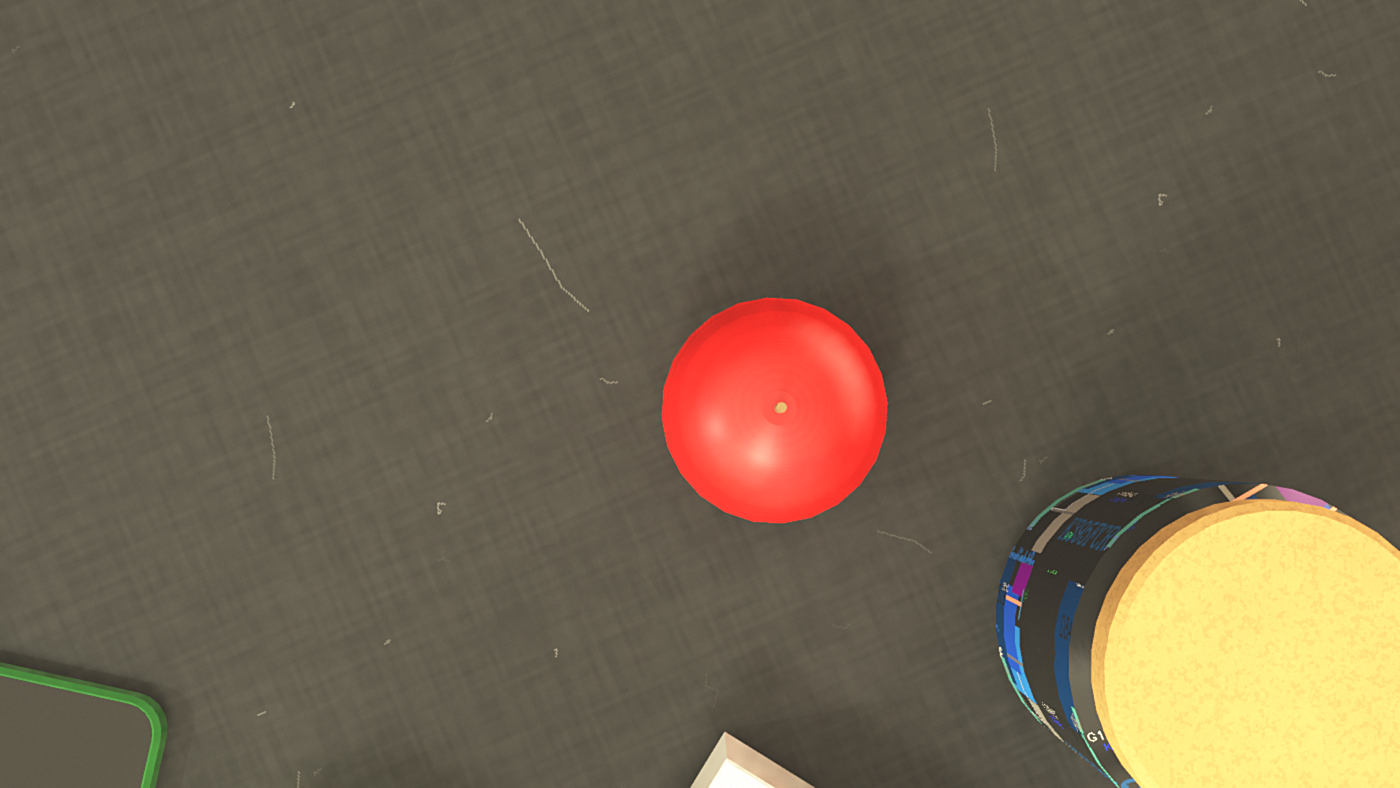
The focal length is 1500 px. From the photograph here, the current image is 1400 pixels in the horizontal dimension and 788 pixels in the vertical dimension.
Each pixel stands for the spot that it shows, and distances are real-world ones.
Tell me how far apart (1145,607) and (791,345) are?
110mm

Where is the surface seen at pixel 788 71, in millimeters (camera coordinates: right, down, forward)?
(26, -93, 433)

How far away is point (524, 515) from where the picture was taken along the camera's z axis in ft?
1.407

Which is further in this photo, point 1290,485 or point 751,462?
point 1290,485

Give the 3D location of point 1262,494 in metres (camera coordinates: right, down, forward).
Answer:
(0.127, 0.023, 0.337)

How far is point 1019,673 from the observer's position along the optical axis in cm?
39.9

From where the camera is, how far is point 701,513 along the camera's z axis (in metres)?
0.429

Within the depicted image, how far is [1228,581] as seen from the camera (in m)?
0.319

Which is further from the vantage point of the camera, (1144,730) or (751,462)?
(751,462)

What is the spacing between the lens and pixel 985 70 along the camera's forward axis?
1.419 ft

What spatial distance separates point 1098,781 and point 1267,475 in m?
0.100

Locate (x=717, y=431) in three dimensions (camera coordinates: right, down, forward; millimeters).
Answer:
(4, 9, 378)

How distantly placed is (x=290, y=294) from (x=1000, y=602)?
22.0 cm

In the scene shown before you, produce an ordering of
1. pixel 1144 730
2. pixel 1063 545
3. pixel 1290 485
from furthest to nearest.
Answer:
pixel 1290 485 > pixel 1063 545 > pixel 1144 730

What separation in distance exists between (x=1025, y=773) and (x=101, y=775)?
0.260 metres

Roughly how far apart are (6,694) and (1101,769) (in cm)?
29.6

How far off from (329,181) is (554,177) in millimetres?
65

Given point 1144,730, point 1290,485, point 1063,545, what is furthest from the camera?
point 1290,485

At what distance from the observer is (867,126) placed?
1.418 feet

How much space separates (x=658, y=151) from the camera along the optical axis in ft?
1.417

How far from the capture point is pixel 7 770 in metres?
0.418

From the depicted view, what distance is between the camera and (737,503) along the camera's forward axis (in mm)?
387

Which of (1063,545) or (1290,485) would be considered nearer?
(1063,545)
